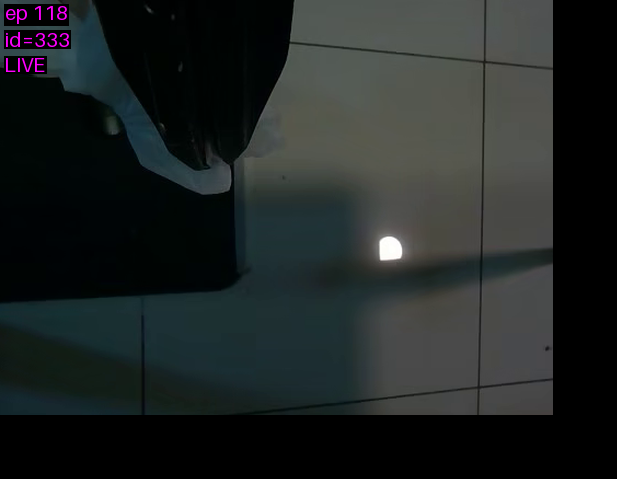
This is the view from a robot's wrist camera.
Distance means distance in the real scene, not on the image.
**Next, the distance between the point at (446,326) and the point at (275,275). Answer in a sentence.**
The distance from the point at (446,326) to the point at (275,275) is 13.3 inches.

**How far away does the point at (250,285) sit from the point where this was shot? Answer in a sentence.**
The estimated depth of the point at (250,285) from the camera is 27.0 inches.

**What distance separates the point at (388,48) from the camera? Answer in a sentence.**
The camera depth at the point at (388,48) is 30.0 inches.

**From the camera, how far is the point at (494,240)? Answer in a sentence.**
By my estimate, the point at (494,240) is 32.6 inches from the camera.

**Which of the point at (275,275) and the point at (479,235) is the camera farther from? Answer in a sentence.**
Looking at the point at (275,275) and the point at (479,235), the one further back is the point at (479,235).

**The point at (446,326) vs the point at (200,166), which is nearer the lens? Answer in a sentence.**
Looking at the point at (446,326) and the point at (200,166), what sits nearer the lens is the point at (200,166).

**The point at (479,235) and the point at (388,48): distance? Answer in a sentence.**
From the point at (479,235) to the point at (388,48) it is 14.6 inches.

